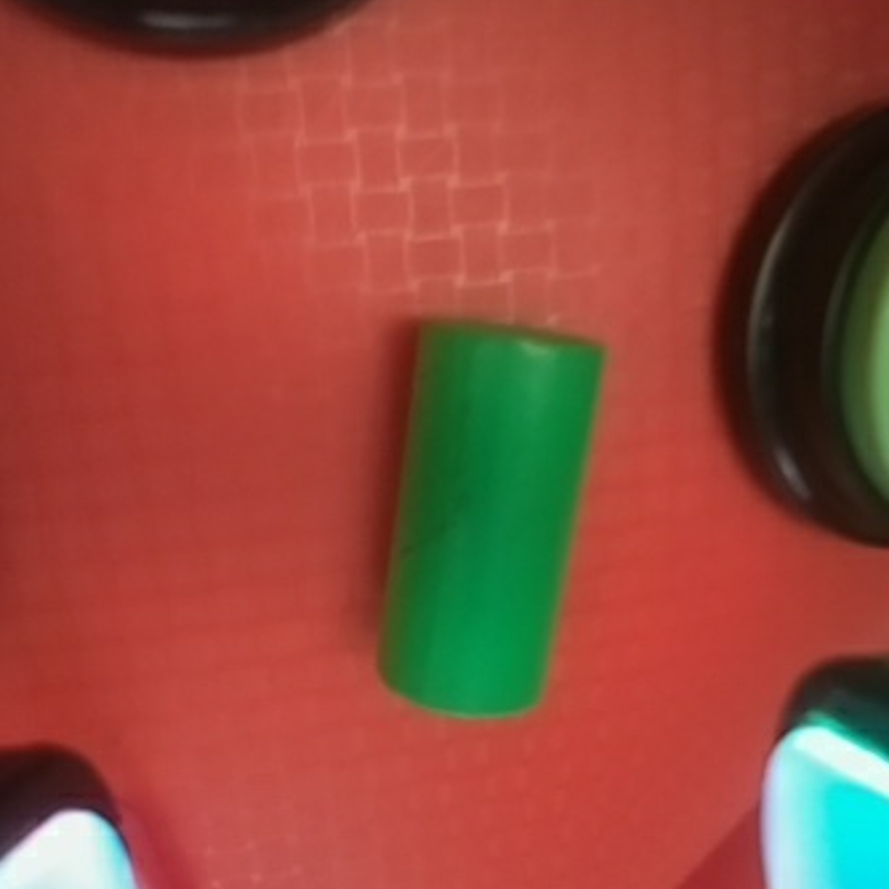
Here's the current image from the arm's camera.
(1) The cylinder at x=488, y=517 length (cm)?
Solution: 6.1 centimetres
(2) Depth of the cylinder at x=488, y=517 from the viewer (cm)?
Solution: 13.1 centimetres
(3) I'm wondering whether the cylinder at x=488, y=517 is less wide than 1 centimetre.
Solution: No
